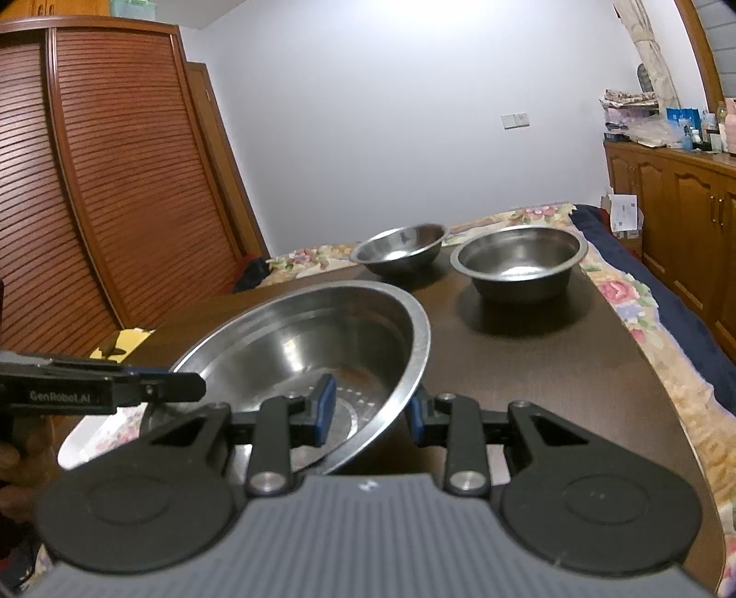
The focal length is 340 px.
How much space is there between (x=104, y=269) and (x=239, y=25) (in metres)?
2.141

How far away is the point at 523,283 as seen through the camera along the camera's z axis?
239 millimetres

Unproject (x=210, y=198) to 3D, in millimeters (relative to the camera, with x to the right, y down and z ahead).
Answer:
(-704, -460, 1332)

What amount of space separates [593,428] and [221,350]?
225 mm

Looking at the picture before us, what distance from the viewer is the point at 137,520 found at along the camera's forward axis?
0.039 metres

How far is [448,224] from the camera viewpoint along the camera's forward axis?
213.9 centimetres

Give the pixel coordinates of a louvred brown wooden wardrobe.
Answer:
[92,184]

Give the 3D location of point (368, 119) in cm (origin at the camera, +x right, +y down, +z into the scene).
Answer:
(-1.0, -116.0, 193.7)

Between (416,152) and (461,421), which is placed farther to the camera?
(416,152)

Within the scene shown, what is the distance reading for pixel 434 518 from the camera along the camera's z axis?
0.046 meters

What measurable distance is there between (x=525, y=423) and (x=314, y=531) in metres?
0.061

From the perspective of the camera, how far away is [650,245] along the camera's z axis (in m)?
1.337

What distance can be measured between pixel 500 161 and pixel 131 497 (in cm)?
221.2

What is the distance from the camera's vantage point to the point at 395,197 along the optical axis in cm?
214.1

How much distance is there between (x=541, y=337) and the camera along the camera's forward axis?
22.9 cm

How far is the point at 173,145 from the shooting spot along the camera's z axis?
3.666 feet

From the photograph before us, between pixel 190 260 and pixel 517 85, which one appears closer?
pixel 190 260

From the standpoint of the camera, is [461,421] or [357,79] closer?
[461,421]
